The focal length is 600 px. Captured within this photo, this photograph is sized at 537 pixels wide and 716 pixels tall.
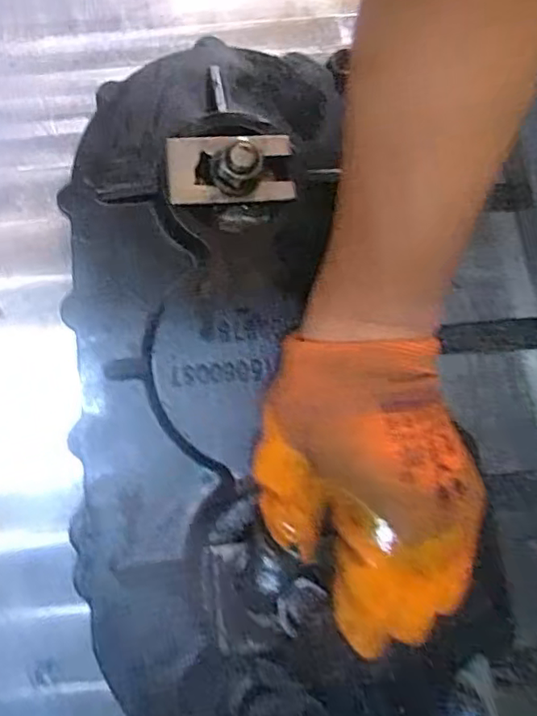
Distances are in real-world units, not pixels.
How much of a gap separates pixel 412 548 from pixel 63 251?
0.26m

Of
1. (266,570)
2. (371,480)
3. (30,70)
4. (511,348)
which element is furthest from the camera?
(511,348)

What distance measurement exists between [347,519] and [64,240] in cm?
23.9

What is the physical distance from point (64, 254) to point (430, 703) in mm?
326

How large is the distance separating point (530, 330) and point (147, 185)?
0.979 ft

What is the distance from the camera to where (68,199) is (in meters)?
0.35

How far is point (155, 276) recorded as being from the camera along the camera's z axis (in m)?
0.35

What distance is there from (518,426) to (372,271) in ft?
0.88

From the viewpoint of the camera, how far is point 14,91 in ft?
1.25

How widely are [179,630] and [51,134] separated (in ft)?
1.01

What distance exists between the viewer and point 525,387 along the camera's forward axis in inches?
19.68

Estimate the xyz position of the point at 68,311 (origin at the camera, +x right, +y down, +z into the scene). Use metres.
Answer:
(-0.119, -0.028, 0.350)

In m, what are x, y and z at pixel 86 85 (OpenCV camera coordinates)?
(-0.130, -0.197, 0.390)

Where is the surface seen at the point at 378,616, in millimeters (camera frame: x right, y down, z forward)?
(36, 92, 286)

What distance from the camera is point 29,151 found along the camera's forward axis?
38.4cm

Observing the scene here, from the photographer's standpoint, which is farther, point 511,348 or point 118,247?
point 511,348

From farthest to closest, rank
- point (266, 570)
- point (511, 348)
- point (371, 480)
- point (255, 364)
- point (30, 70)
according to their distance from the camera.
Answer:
point (511, 348) > point (30, 70) > point (255, 364) > point (266, 570) > point (371, 480)

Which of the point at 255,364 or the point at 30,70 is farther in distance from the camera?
the point at 30,70

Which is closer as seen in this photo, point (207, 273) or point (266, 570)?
point (266, 570)

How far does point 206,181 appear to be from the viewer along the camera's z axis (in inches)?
13.10

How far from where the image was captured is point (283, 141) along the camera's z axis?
13.38 inches

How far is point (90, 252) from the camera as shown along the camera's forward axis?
0.35 meters

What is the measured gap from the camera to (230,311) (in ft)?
1.16
